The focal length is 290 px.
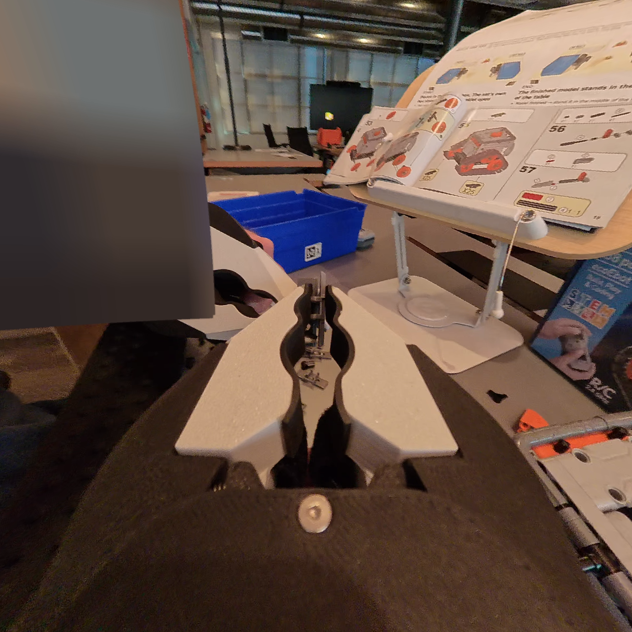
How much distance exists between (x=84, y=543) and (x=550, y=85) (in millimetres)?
474

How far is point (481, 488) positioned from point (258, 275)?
0.454 ft

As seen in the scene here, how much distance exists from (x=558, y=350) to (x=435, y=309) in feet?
0.496

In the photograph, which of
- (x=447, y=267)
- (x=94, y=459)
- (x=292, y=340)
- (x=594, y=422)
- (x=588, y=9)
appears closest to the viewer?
(x=292, y=340)

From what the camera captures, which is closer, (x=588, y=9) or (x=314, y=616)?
(x=314, y=616)

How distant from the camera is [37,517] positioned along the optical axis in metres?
0.192

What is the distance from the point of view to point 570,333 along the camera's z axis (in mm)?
321

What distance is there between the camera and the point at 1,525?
188 mm

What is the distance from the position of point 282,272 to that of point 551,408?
12.53 inches

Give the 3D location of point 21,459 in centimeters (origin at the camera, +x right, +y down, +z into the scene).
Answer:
(-23.5, 11.4, 23.2)

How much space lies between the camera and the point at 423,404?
0.242ft

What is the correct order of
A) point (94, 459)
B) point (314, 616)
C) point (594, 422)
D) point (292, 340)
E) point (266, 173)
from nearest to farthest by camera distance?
1. point (314, 616)
2. point (292, 340)
3. point (594, 422)
4. point (94, 459)
5. point (266, 173)

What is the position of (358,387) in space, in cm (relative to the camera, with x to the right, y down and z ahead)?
(1.2, 1.9, 7.9)

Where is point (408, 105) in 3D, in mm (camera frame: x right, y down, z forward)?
(136, -308, 415)

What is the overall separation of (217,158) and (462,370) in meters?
1.990

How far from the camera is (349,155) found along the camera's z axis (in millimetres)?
453

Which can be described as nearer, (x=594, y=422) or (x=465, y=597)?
(x=465, y=597)

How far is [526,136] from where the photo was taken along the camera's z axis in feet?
0.952

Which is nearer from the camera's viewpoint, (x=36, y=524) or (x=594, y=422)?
(x=594, y=422)

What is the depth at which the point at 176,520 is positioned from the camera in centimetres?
4.9

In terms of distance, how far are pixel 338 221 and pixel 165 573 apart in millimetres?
559

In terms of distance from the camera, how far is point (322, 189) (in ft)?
4.751

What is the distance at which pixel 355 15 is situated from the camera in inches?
186.47
